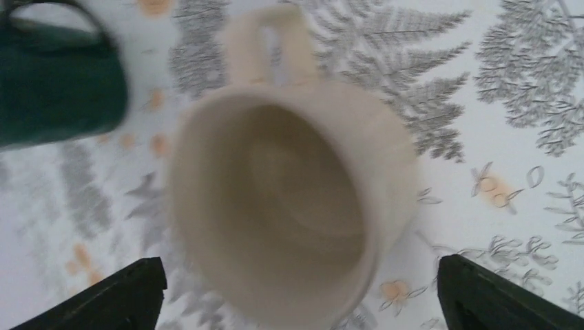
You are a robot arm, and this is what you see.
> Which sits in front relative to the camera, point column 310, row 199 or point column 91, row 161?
point column 310, row 199
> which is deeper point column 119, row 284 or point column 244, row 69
point column 244, row 69
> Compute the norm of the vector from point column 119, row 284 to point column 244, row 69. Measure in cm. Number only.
14.3
